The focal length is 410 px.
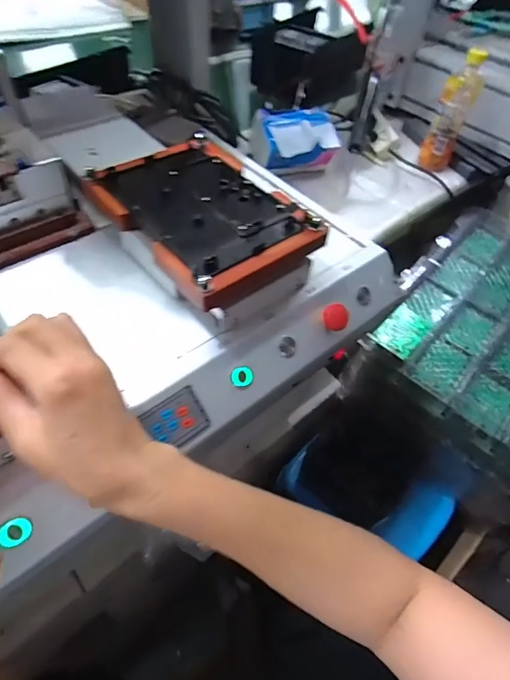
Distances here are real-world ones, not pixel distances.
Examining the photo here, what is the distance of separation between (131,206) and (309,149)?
0.481 meters

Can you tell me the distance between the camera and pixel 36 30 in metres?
1.232

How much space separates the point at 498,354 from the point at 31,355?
689 mm

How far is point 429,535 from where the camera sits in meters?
0.719

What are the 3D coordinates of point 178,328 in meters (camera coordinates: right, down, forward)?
(-0.074, -0.011, 0.399)

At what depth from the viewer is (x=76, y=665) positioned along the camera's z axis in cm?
65.6

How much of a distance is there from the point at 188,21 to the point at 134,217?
33.0cm

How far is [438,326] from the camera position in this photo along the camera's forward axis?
2.292ft

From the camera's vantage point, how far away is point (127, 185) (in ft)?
1.415

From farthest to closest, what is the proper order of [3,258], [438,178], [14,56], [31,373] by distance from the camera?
[14,56] → [438,178] → [3,258] → [31,373]

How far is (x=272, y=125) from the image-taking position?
770 mm

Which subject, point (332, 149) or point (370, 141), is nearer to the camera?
point (332, 149)

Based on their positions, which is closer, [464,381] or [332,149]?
[464,381]

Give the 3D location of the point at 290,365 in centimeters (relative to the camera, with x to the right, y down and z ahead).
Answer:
(3.6, 2.7, 42.3)

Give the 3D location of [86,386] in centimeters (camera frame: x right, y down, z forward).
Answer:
(-10.0, 2.8, 24.6)

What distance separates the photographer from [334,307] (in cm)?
42.5

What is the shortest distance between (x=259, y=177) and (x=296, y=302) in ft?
0.732

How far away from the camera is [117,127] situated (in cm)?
55.4

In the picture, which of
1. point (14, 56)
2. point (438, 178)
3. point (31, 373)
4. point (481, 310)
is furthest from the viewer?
point (14, 56)

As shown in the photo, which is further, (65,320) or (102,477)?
(65,320)

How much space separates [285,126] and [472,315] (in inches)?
19.17

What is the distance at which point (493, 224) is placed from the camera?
887mm

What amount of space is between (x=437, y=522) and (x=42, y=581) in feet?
2.058
